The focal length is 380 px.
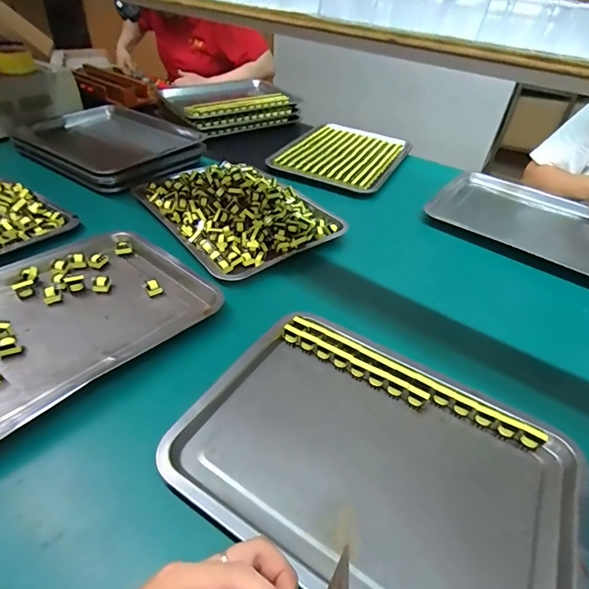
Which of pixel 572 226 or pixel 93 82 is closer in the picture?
pixel 572 226

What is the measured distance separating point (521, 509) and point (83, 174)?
877mm

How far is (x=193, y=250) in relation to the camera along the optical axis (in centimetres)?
65.4

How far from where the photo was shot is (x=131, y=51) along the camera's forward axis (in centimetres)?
149.3

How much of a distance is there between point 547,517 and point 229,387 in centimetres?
34.3

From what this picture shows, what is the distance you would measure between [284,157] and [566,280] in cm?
64.4

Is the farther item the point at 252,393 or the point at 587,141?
the point at 587,141

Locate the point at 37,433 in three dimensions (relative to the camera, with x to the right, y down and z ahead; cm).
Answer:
(-25.7, 13.8, 38.1)

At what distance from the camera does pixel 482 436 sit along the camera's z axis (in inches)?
17.23

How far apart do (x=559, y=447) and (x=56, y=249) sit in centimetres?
72.9

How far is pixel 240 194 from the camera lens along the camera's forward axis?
0.696m

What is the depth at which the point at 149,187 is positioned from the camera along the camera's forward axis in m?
0.786

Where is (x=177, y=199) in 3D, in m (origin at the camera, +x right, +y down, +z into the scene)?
(-0.218, -0.177, 0.711)

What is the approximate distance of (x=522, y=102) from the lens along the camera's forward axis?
221.7cm

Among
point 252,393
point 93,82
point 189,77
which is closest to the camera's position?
point 252,393

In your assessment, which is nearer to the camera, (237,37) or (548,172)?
(548,172)

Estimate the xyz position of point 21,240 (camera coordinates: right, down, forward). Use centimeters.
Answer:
(-44.2, -8.7, 61.7)

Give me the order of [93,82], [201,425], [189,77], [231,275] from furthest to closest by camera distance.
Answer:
[189,77]
[93,82]
[231,275]
[201,425]

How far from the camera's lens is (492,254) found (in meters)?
0.779

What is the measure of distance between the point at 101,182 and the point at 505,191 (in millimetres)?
898

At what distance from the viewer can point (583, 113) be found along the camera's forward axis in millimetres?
895

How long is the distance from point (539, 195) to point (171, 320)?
0.880 m

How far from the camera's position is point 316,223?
0.710 meters
